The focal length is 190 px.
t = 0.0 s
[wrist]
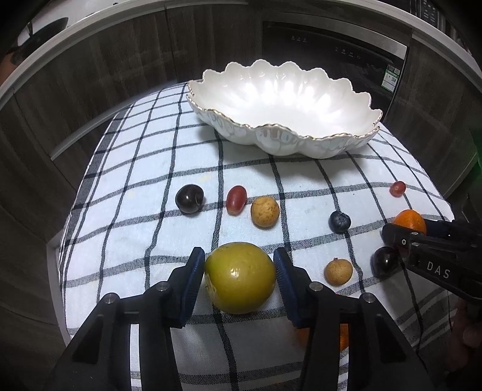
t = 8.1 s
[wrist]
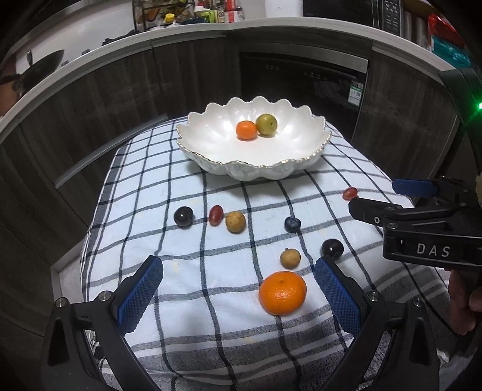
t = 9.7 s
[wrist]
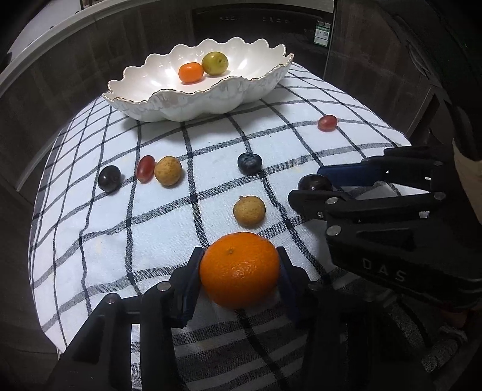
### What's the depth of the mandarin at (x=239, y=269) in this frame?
3.4 inches

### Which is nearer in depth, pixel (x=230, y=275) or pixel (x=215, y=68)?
pixel (x=230, y=275)

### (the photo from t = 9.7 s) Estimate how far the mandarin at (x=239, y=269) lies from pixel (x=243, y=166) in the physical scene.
3.8 inches

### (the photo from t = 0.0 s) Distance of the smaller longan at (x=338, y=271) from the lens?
4.8 inches

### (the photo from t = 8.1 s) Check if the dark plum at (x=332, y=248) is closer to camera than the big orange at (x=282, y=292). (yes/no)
no

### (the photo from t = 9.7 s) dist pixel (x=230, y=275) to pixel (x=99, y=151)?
9.7 inches

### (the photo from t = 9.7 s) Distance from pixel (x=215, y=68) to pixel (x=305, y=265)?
12.7 inches

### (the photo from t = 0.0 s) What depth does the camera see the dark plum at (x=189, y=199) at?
6.4 inches

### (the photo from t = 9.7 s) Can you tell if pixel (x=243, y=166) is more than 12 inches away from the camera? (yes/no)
no

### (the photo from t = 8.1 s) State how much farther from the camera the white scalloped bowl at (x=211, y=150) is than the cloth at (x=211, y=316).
7.4 inches

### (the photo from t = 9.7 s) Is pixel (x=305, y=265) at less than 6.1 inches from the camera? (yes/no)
yes

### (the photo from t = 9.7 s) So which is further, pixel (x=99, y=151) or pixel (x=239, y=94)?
pixel (x=99, y=151)

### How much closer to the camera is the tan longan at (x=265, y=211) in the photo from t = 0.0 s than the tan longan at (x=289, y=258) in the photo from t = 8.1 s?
1.5 inches

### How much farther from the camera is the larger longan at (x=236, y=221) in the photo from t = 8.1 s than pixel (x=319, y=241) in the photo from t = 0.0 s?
2.8 inches

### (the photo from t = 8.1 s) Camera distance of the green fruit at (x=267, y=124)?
14.1 inches

